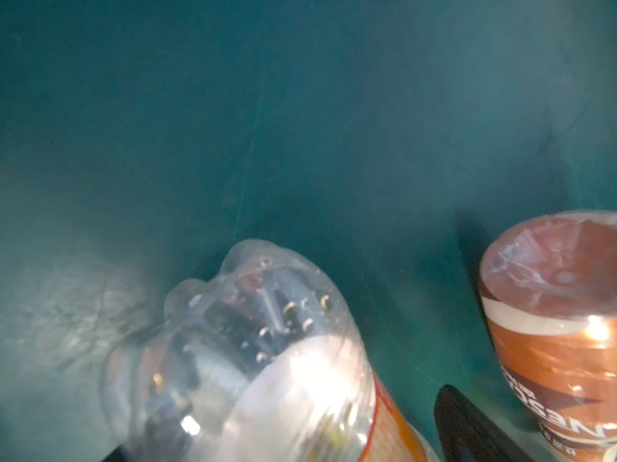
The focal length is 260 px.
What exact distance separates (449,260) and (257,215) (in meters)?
0.097

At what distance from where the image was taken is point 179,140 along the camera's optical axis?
0.294 feet

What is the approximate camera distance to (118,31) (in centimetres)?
8.2

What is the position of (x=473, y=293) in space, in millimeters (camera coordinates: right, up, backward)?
(89, -32, -137)

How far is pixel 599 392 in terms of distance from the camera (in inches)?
3.55

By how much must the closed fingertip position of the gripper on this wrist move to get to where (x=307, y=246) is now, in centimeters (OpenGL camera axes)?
(0.1, 5.2, -1.7)

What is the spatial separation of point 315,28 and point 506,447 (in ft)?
0.437

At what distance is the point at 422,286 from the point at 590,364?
60 millimetres

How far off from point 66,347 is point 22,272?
0.088 ft

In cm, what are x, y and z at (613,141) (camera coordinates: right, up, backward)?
(17.2, 4.7, -15.2)

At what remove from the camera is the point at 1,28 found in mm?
75

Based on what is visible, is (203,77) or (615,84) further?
(615,84)

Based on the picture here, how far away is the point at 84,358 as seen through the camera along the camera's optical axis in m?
0.087

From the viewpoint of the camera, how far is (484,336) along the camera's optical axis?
144mm

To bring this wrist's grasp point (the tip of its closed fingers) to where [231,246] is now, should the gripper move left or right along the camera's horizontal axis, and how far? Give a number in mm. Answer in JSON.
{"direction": "left", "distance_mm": 28}

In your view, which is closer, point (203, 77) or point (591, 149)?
point (203, 77)

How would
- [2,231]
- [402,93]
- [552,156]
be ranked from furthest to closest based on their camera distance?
[552,156] → [402,93] → [2,231]

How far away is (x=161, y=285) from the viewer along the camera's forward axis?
93mm

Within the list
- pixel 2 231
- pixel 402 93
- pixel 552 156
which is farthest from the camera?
pixel 552 156

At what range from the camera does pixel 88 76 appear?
8.1 centimetres

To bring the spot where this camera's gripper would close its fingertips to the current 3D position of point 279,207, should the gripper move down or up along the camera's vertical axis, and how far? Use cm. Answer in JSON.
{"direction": "up", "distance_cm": 6.6}

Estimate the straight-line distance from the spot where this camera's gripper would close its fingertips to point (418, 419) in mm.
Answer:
89

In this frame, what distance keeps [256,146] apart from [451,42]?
93 mm

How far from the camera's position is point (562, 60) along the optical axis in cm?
13.4

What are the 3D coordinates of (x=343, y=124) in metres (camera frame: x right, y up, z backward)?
(0.014, 0.039, -0.106)

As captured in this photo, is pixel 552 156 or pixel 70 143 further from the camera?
pixel 552 156

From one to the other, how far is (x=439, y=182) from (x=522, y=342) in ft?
0.228
